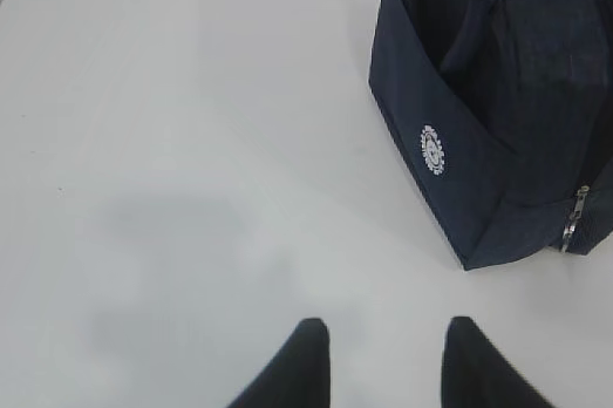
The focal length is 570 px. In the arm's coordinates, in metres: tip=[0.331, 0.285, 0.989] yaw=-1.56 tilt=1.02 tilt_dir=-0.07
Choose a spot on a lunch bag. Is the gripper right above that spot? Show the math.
Lunch bag: at (528, 99)
Spot straight below the gripper: below the image
Gap right in the image ≈ 0.073 m
Gap up in the image ≈ 0.154 m
Image right, in the arm's axes = (cos(yaw), sin(yaw)) = (cos(-1.56), sin(-1.56)) = (0.011, -1.000)
Image up, in the arm's axes = (-sin(yaw), cos(yaw)) = (1.000, 0.011)
Move = gap right × image right + gap up × image up = 0.073 × (0.011, -1.000) + 0.154 × (1.000, 0.011) = (0.155, -0.071) m
Goal = tip + move = (0.331, 0.285) + (0.155, -0.071) = (0.486, 0.214) m
Length of the move = √(0.155² + (-0.071)²) = 0.170 m
Lined up (within 0.02 m)? 0.170 ≥ 0.02, so no
